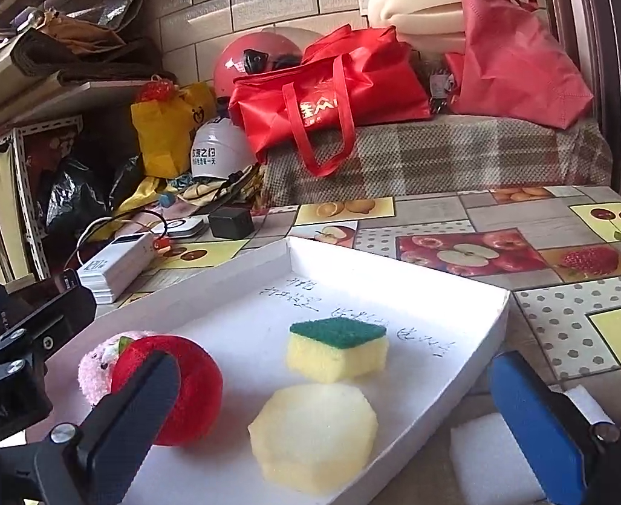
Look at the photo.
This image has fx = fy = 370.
which of the spot at column 336, row 400 and the spot at column 525, row 160 does the camera see from farther away -> The spot at column 525, row 160.
I'm trying to tell which is farther from the camera, the spot at column 100, row 352 or the spot at column 468, row 149. -> The spot at column 468, row 149.
Can you estimate how far the spot at column 100, row 352 is from the spot at column 468, row 149? -> 0.682 meters.
How far is the spot at column 192, row 317 located from the spot at column 523, row 464? -> 0.300 meters.
Distance of the spot at column 192, row 317 from the lens? -> 0.343 meters.
The spot at column 89, row 184 nearer to the lens than the spot at column 523, row 464? Return a boolean. -> False
If you measured straight from the spot at column 336, row 400 to the spot at column 89, row 184 with a ruler, what would you get? -> 1.020 meters.
